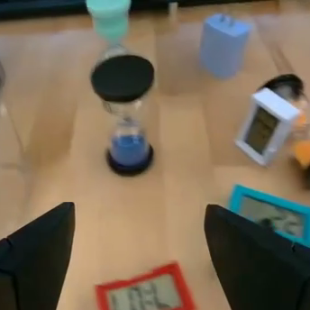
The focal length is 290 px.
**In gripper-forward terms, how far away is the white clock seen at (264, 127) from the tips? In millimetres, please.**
143 millimetres

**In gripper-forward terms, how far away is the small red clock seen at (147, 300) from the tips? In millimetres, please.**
59 millimetres

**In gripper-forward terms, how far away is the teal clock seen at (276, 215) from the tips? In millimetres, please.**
102 millimetres

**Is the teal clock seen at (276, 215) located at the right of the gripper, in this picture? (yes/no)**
yes

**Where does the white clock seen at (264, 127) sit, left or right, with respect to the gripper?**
right

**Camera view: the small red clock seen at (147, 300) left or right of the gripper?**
right

